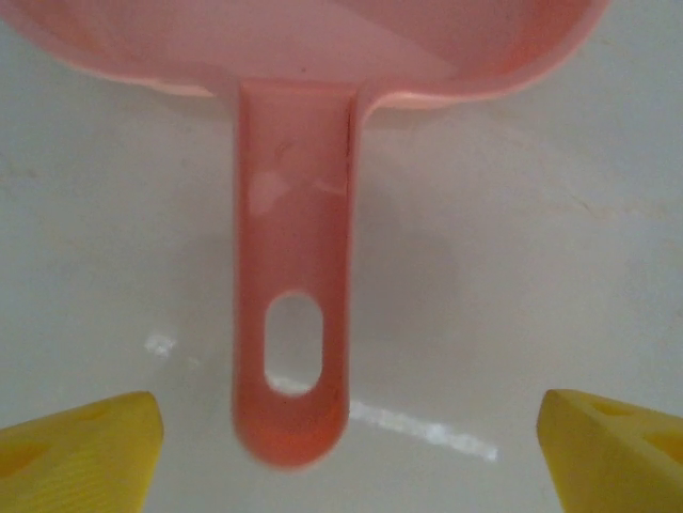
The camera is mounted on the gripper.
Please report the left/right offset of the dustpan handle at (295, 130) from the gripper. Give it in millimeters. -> Best guess: 12 millimeters to the left.
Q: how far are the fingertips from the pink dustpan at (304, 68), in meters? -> Around 0.09 meters to the pink dustpan at (304, 68).
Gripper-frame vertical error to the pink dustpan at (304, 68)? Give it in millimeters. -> Go 68 millimeters up.
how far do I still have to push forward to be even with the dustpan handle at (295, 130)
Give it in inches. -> 1 inch.
